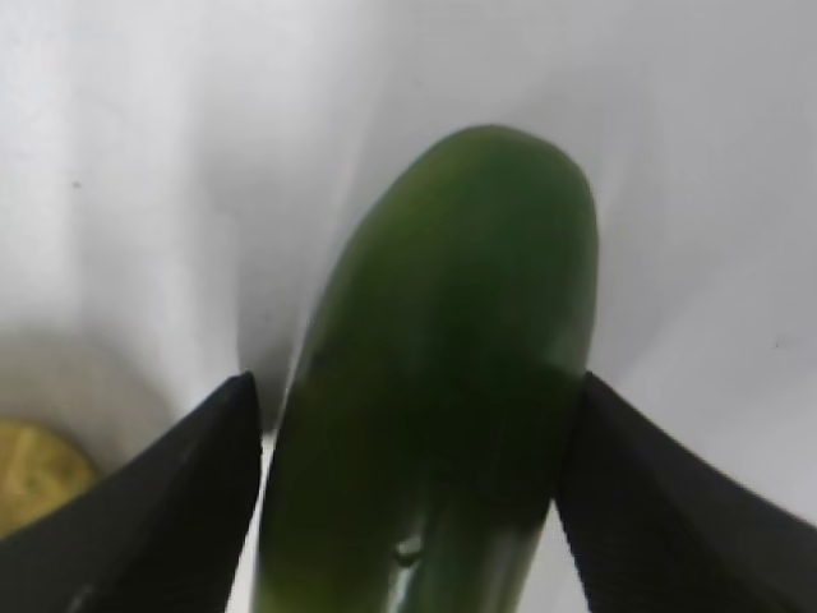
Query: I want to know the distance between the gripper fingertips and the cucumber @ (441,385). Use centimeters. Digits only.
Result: 2.8
